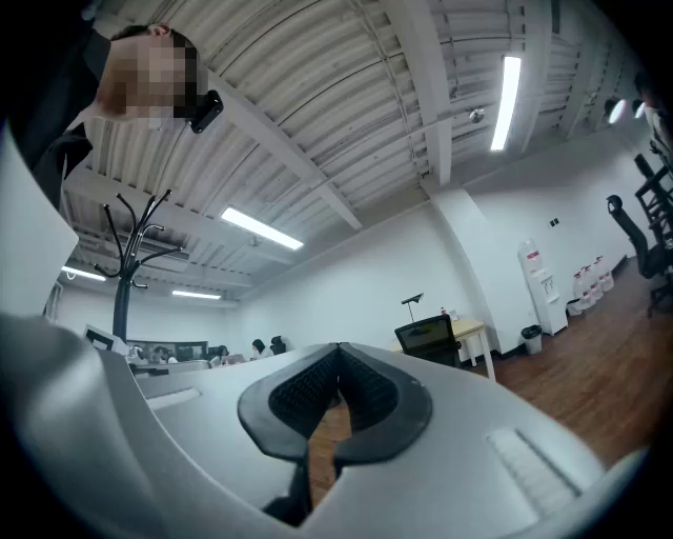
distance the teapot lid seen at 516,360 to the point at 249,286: No teapot lid in view.
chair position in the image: 430,337
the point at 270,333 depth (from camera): 3.78 m.
